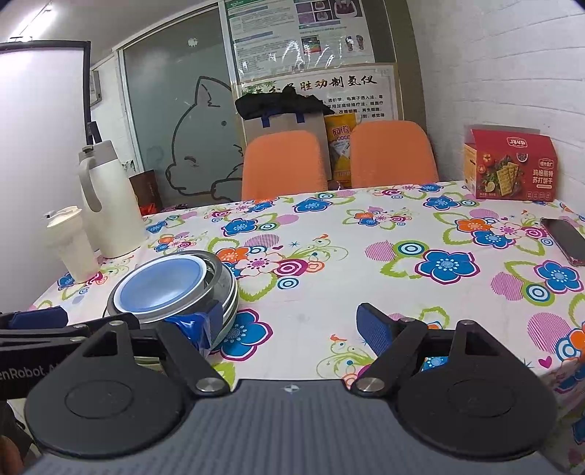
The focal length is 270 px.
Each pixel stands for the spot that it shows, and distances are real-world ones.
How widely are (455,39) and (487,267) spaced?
0.999 meters

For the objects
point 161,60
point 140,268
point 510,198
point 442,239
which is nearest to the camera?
point 140,268

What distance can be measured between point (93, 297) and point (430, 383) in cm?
50.9

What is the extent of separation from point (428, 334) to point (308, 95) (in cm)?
155.1

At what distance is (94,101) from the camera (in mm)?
1513

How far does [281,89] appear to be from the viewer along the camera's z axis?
139.1 cm

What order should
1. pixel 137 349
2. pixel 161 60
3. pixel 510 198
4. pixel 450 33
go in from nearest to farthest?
pixel 137 349
pixel 510 198
pixel 450 33
pixel 161 60

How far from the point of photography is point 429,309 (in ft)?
0.851

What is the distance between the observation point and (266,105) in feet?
4.182

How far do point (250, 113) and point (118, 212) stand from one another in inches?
39.58

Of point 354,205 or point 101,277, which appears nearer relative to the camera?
point 101,277

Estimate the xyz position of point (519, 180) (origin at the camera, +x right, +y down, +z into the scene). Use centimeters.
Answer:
(50.1, -13.0, 44.0)

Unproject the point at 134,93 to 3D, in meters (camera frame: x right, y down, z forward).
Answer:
(-1.133, -1.038, 1.509)

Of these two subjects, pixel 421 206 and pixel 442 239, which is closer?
pixel 442 239

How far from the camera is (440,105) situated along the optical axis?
1.069 meters

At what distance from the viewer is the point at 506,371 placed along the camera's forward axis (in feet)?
0.160

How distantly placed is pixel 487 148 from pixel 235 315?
57.4cm

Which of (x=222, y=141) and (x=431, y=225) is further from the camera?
(x=222, y=141)

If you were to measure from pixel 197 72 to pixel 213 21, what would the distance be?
360 mm

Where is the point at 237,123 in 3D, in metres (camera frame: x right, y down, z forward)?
(-0.337, -0.707, 1.546)

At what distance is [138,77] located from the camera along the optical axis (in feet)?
4.757

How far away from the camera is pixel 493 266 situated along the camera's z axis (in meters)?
0.293

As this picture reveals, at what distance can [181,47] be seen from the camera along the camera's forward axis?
1.336 meters
